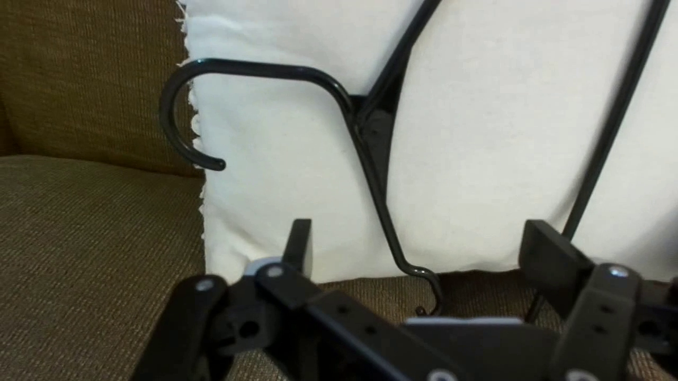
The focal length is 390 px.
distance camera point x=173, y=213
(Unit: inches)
about 13.7 inches
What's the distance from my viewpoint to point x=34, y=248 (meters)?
about 0.299 meters
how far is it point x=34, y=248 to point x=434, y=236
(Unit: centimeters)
about 29.9 centimeters
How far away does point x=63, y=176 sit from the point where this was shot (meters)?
about 0.392 meters
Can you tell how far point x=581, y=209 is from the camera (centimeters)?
about 21.4 centimeters
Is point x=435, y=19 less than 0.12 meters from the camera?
no
